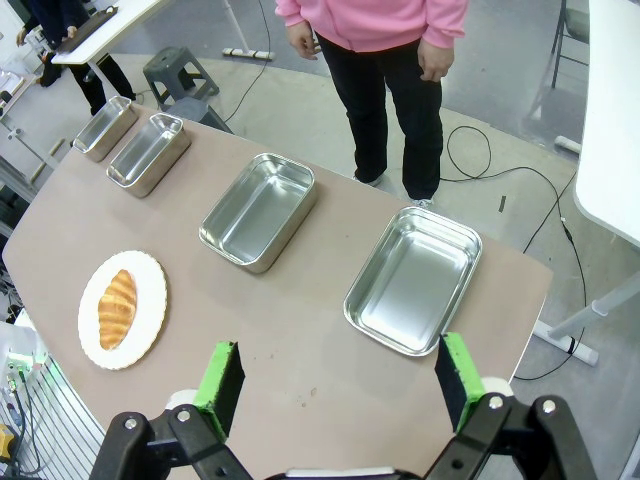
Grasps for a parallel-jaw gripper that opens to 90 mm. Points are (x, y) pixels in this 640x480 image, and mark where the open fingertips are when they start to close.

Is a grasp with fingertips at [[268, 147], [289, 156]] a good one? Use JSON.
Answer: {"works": false, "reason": "misses"}

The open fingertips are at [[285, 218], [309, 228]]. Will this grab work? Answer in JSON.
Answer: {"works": true}

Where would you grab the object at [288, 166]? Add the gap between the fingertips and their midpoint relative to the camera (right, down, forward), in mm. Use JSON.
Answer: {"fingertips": [[219, 272], [239, 245]], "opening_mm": 53, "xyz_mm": [-144, 19, 556]}

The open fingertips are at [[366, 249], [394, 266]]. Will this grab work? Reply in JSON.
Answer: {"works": true}

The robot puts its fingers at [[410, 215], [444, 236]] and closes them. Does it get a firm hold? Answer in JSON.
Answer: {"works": false, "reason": "finger_hits_object"}

